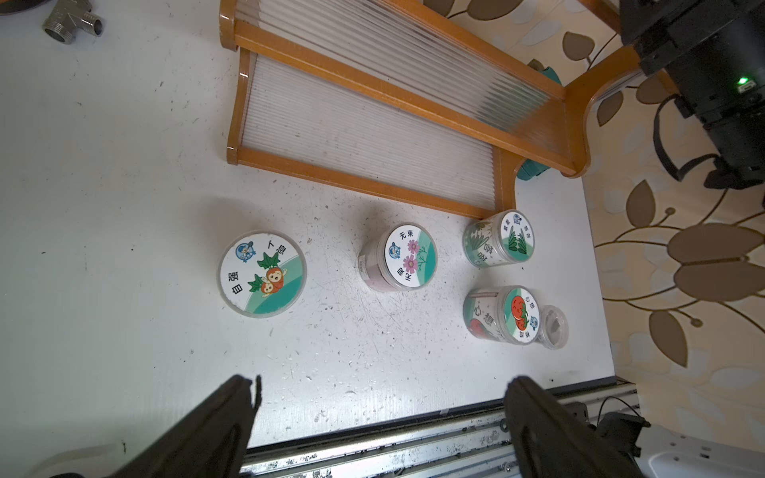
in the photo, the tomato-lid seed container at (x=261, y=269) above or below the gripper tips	above
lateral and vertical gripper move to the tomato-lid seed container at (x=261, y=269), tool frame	left 4.7 inches, down 2.3 inches
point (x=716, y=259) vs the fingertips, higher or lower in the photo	higher
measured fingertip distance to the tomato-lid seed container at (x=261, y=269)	8.2 inches
